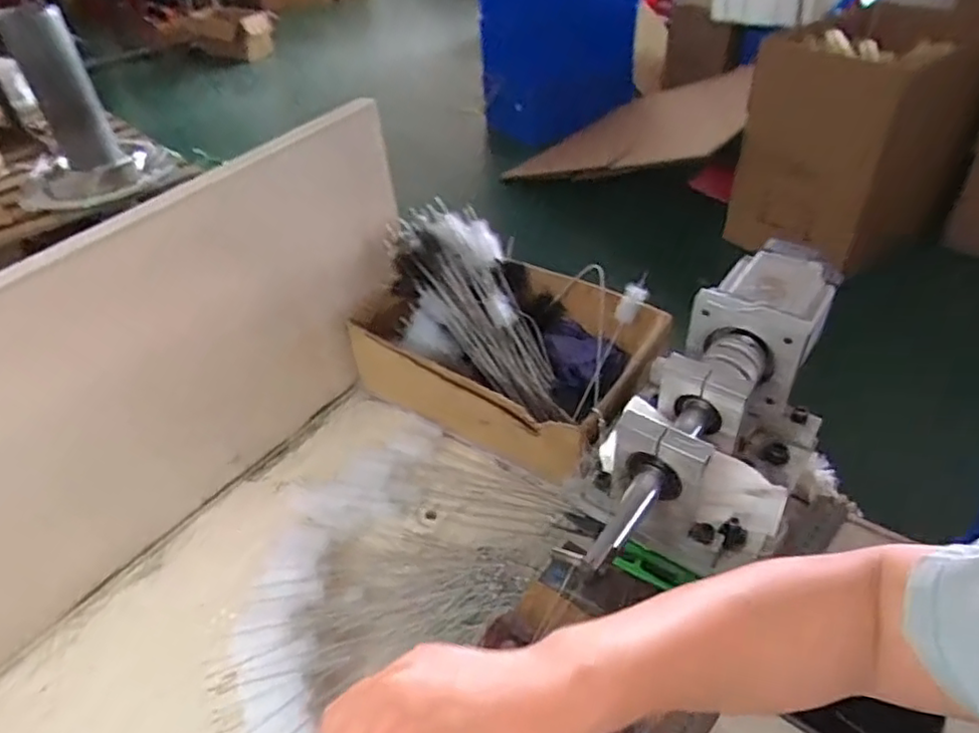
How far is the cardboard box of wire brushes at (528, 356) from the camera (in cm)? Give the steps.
Edges: (394, 230), (650, 365)
Physical span ≈ 29.0 cm
Apparent span = sqrt((650 - 394)^2 + (365 - 230)^2) = 289 px
Focal length ≈ 650 px
Depth = focal length * physical span / apparent span = 650 * 29.0 / 289 = 65.2 cm
